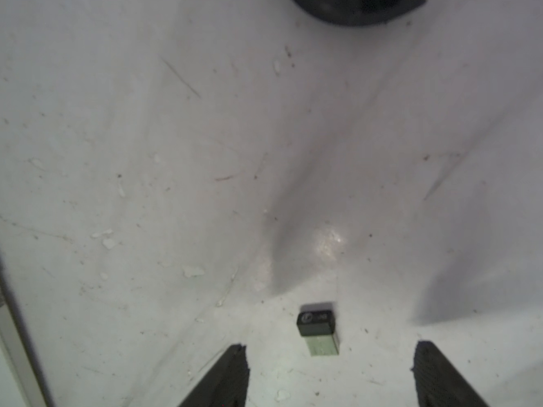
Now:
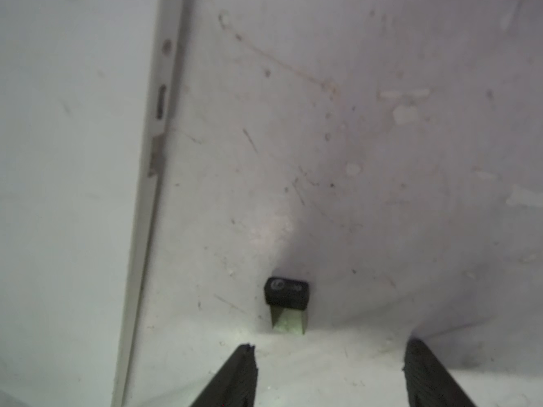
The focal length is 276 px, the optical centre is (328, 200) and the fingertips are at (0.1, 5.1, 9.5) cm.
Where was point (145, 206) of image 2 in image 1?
[4, 326]
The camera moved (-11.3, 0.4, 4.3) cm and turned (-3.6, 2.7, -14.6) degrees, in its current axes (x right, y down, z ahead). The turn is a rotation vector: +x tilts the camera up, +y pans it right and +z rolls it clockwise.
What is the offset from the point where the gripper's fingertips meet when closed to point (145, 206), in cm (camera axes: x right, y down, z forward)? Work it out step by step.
In image 1: (4, 326)
Lens distortion: small
Corrected for the turn = (4, 326) rotated by (3.6, -2.7, 14.6) degrees = (-43, 223)
Shift in x = -43 − 145 = -188 px
Pixels from centre = -43 − 328 = -371 px
Depth = (focal length × move right − pixels from centre × move ahead) ÷ shift = (276 × (-11.3) − (-371) × 4.3) ÷ (-188) = (-3118.8 − (-1595.3)) ÷ (-188) = -1523.5 ÷ (-188) = 8.1 cm
Right of the camera = (x − centre x) × depth ÷ focal length = (145 − 328) × 8.1 ÷ 276 = -5.4 cm
Down from the camera = (y − centre y) × depth ÷ focal length = (206 − 200) × 8.1 ÷ 276 = 0.2 cm
Offset = (right, down, depth) − fingertips = (-5.4, 0.2, 8.1) − (0.1, 5.1, 9.5) = (-5.5, -4.9, -1.4) cm
Between the fingers? no
